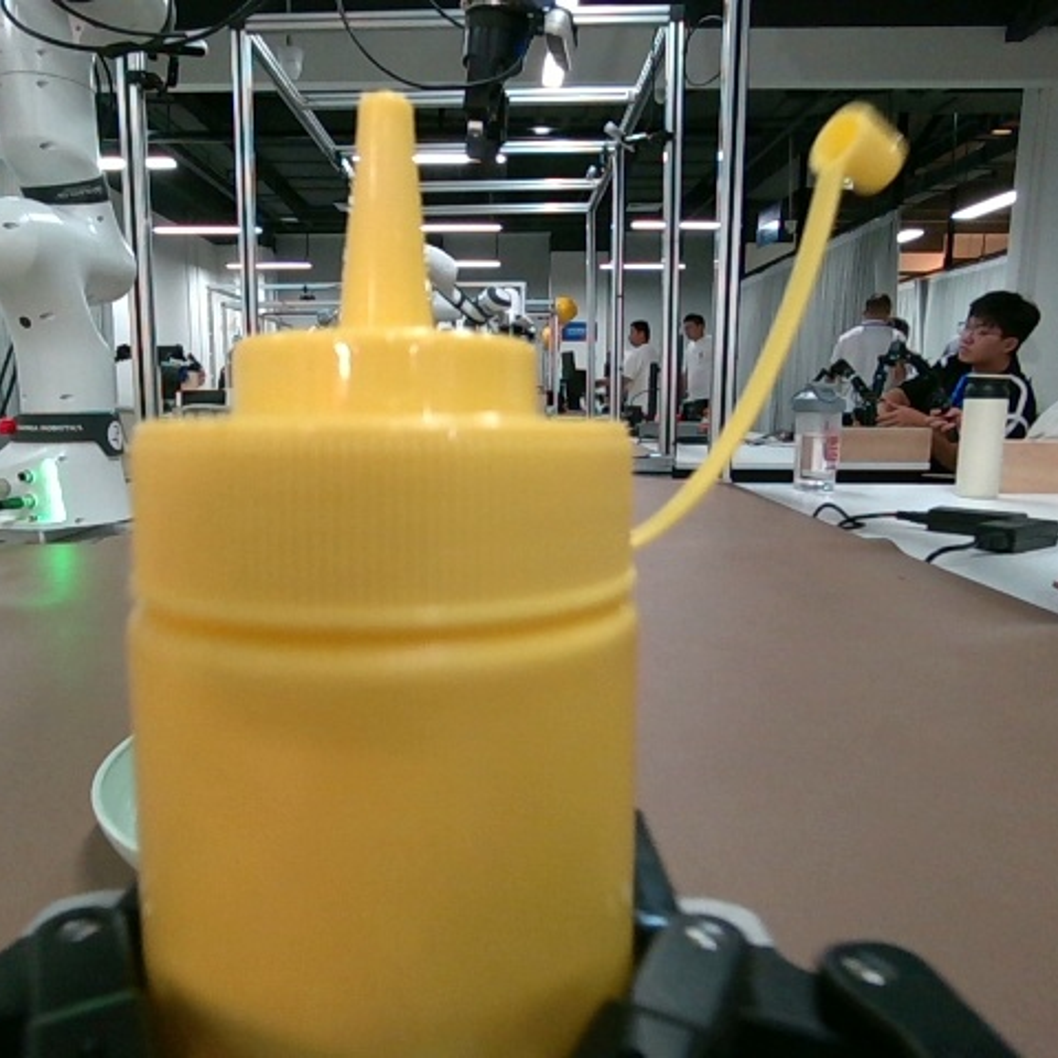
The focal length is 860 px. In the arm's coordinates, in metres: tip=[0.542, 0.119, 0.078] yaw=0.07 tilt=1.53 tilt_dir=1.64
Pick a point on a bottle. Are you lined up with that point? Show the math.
Bottle: pixel (382, 640)
Where the gripper would land if it went straight down: below the picture
Gap right in the picture ~ 0.002 m
Gap up in the picture ~ -0.074 m (measured in the arm's xy plane; from this camera angle, the point appears above the landing spot)
Picture right, in the arm's axes = (cos(yaw), sin(yaw)) = (cos(0.07), sin(0.07)) = (0.998, 0.070)
Picture up, in the arm's axes = (-sin(yaw), cos(yaw)) = (-0.070, 0.998)
Move = gap right * picture right + gap up * picture up = 0.002 * (0.998, 0.070) + (-0.074) * (-0.070, 0.998) = (0.007, -0.074) m
Target = tip + move = (0.542, 0.119) + (0.007, -0.074) = (0.549, 0.045) m
Length of the move = sqrt(0.007**2 + (-0.074)**2) = 0.074 m
Lined up (within 0.02 m)? 0.074 >= 0.02, so no
